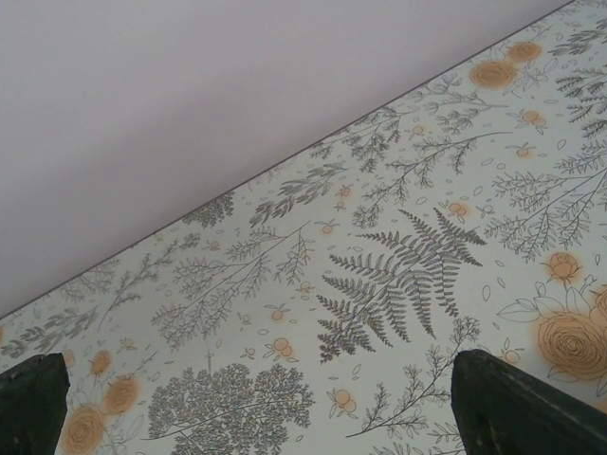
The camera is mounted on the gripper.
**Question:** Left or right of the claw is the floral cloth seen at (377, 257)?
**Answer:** Right.

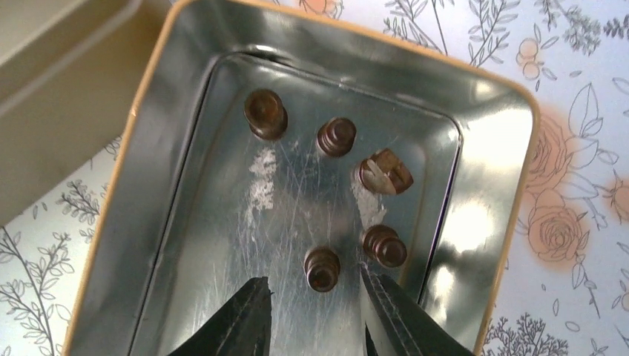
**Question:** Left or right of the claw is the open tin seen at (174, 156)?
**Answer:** Left.

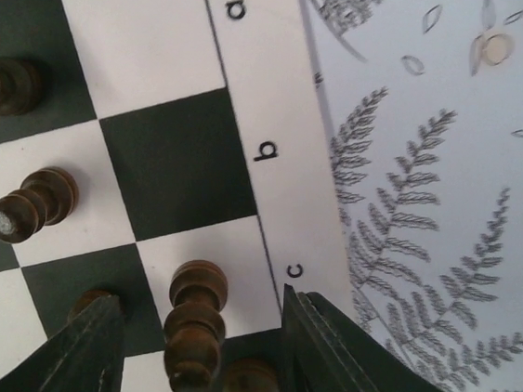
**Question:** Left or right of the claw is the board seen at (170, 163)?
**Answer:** Left.

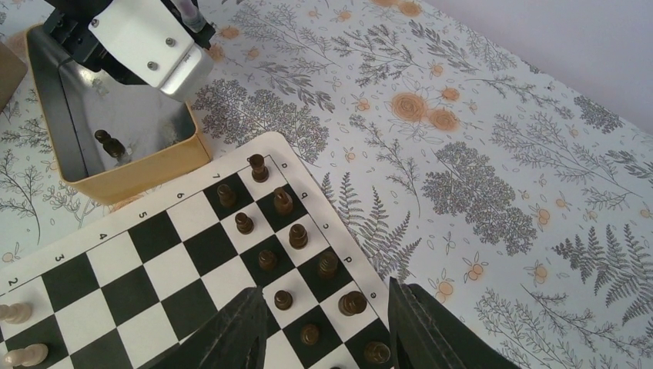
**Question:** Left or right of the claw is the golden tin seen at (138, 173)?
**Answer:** Left.

